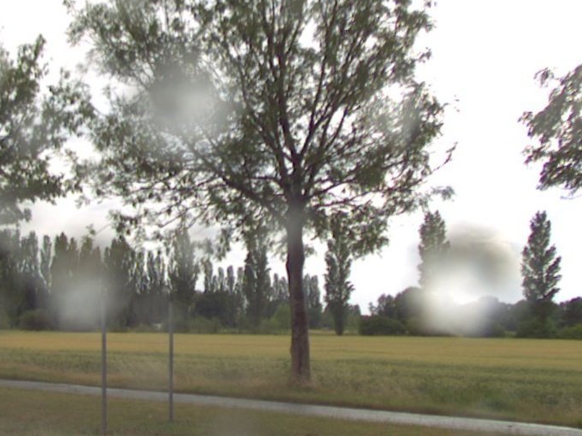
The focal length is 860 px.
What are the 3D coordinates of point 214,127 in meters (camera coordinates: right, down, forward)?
(-1.74, -1.96, 19.48)

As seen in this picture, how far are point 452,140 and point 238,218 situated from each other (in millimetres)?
5590

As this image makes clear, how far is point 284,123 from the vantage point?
20.3 metres

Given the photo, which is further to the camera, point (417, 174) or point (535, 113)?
point (417, 174)

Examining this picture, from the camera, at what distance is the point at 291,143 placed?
18.5 m

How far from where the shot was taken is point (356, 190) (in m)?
21.3

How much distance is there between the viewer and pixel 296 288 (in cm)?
2045

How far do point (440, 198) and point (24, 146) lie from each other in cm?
1371

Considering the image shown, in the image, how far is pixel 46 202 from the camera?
27200 millimetres

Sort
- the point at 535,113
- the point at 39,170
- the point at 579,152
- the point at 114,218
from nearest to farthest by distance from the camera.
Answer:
1. the point at 579,152
2. the point at 535,113
3. the point at 114,218
4. the point at 39,170

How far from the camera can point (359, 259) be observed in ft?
71.7

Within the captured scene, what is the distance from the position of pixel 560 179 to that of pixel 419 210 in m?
6.55

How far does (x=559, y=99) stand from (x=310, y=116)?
6.55 meters

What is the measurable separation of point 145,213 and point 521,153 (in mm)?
8423

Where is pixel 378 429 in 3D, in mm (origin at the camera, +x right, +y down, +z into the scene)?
(1283, 3093, 13053)

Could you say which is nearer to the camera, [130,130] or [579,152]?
[579,152]

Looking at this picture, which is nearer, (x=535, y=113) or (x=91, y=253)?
(x=535, y=113)

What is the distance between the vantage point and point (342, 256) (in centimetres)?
2185

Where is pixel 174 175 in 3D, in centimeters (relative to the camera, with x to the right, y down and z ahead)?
(-270, -95, 1973)

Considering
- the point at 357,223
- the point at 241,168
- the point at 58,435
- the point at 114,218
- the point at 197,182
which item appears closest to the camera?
the point at 58,435

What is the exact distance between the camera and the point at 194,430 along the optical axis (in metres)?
12.6

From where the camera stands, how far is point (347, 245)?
2136 cm

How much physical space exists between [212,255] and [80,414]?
28.9ft
